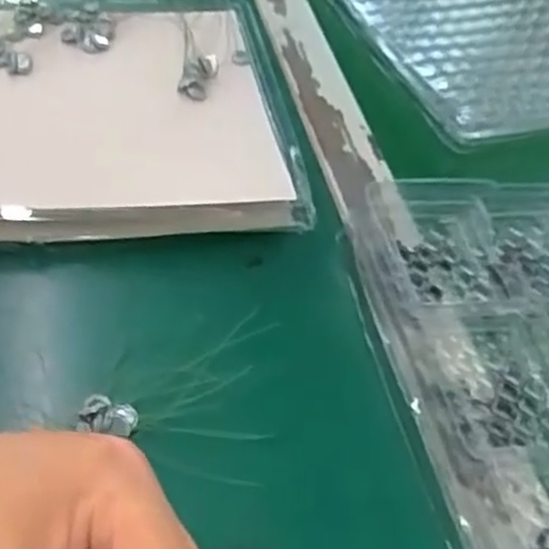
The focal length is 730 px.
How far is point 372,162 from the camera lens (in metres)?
0.468

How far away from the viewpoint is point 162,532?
186 mm

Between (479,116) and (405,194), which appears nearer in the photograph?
(405,194)

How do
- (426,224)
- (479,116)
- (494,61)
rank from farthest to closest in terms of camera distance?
1. (494,61)
2. (479,116)
3. (426,224)

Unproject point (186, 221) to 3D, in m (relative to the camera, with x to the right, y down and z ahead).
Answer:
(-0.046, -0.028, 0.377)

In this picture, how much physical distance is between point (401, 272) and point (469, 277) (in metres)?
0.034

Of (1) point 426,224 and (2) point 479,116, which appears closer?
(1) point 426,224

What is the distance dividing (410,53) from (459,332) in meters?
0.278

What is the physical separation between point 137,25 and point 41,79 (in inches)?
3.26

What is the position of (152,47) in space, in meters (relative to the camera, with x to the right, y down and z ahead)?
(-0.078, -0.144, 0.453)

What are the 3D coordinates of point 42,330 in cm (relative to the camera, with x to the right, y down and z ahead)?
(-12.9, 3.1, 39.2)

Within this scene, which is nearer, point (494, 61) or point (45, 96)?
point (45, 96)

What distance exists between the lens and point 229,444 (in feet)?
1.044

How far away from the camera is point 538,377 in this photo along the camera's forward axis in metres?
0.358

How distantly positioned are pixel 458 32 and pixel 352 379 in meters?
0.353

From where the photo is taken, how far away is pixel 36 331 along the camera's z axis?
1.287 feet

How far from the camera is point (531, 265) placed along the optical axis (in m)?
0.407

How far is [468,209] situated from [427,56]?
0.197m

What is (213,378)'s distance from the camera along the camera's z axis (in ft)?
1.046

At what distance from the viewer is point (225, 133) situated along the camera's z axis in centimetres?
44.6

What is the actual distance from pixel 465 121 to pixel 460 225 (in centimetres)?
14.0

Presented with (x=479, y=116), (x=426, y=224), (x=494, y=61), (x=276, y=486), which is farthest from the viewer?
(x=494, y=61)

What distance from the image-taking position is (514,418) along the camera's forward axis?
34.2 centimetres
